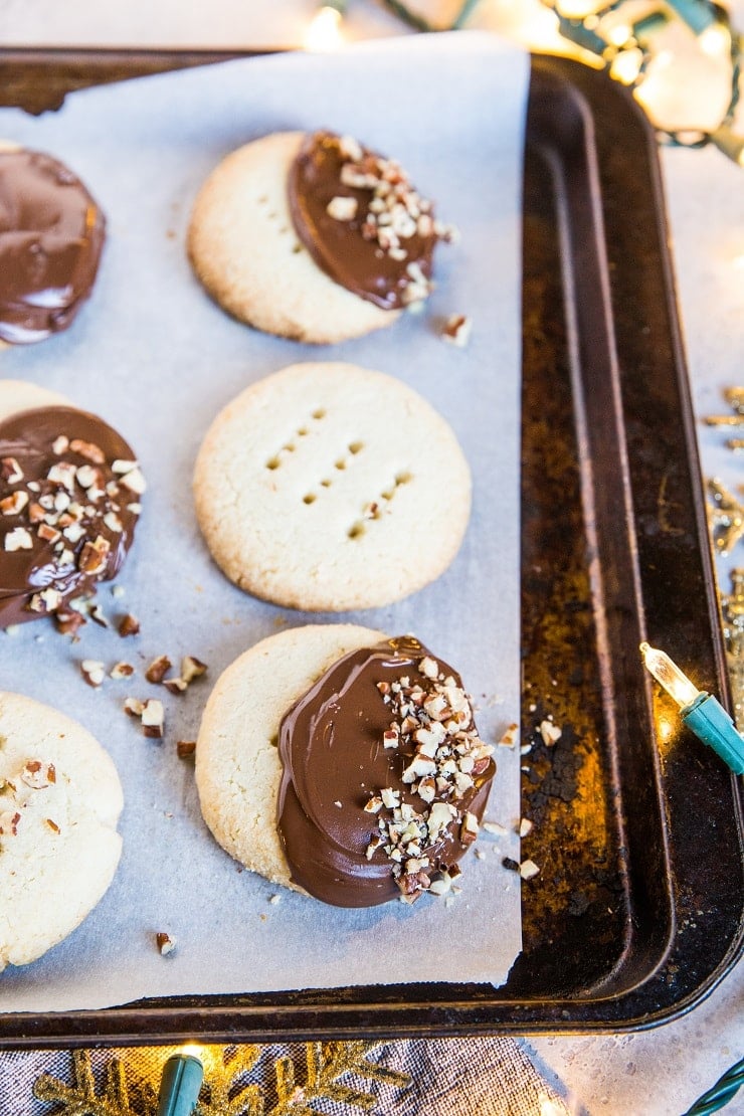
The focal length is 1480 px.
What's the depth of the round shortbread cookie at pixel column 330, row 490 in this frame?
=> 344 mm
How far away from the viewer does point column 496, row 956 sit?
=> 307 mm
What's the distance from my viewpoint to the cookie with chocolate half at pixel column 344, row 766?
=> 308 mm
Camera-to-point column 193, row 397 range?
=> 361 mm
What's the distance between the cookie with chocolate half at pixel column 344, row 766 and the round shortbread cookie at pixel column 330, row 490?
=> 69 mm
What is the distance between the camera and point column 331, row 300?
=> 365 mm
